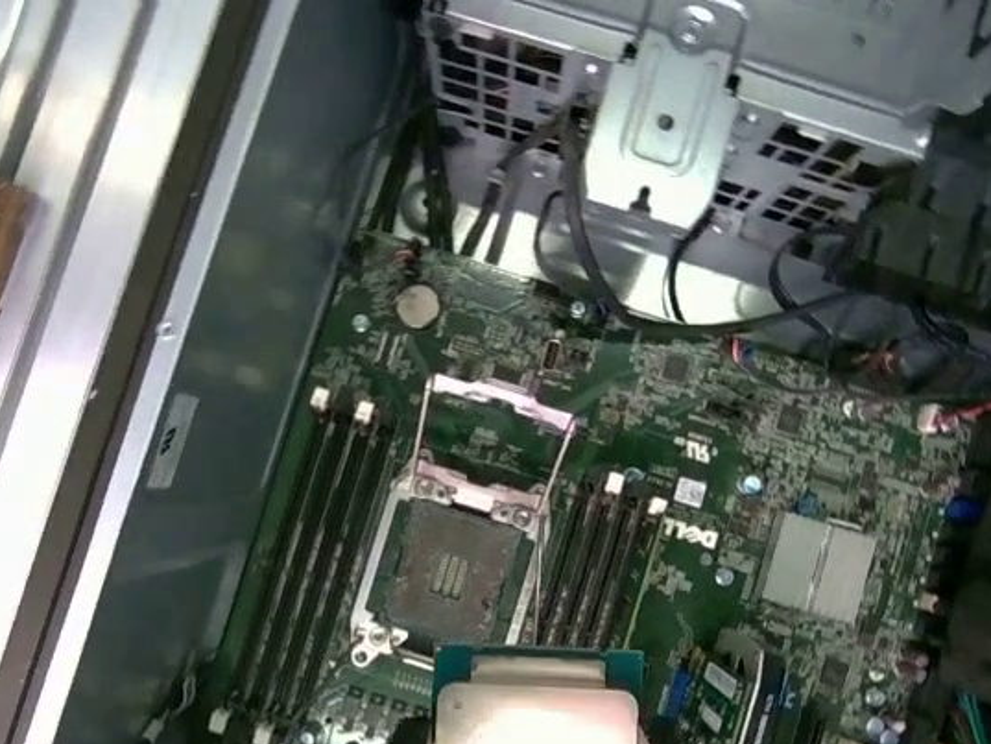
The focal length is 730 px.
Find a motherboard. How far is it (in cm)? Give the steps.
Location: (510, 469)
Edges: (265, 506), (906, 701)
Size in pixels = √((906 - 265)² + (701 - 506)²) = 670 px
Actual size ≈ 30.8 cm
Depth = focal length × actual size / size in pixels = 730 × 30.8 / 670 = 33.6 cm
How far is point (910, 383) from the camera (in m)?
0.341
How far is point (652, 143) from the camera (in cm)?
26.3
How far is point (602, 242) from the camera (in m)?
0.361
